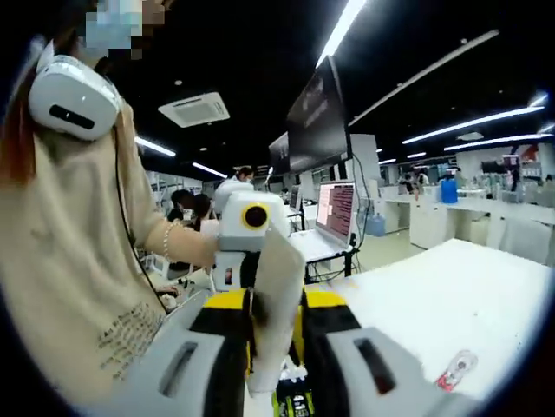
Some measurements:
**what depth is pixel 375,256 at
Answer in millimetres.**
It's 2259 mm away.

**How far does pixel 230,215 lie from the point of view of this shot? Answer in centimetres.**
Roughly 17.8 cm from the viewpoint.

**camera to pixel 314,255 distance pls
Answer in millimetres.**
About 597 mm.

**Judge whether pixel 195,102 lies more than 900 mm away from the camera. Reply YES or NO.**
YES

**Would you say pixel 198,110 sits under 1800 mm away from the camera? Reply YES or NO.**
NO

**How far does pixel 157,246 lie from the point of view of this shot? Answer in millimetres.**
Maybe 307 mm.

